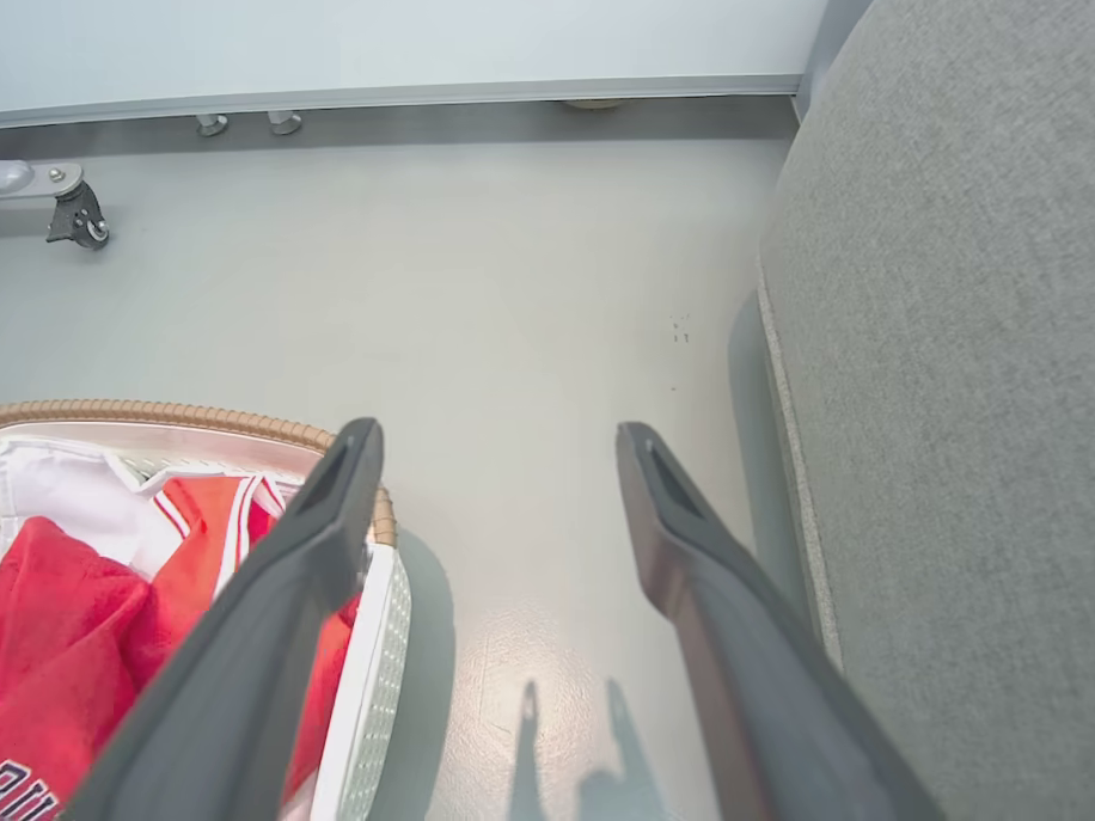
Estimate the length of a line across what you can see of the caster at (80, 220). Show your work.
Real size ≈ 6.2 cm
Opposite edges: (76, 243), (87, 184)
Size in pixels = √((87 − 76)² + (243 − 184)²) = 60 px
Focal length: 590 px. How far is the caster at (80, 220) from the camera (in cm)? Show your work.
Distance from the camera = focal length × real size / size in pixels = 590 × 6.2 / 60 = 61.0 cm
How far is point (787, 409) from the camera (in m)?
0.318
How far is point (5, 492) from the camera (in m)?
0.351
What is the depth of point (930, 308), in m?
0.198
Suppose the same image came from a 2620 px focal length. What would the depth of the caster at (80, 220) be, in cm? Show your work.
Distance from the camera = focal length × real size / size in pixels = 2620 × 6.2 / 60 = 270.7 cm
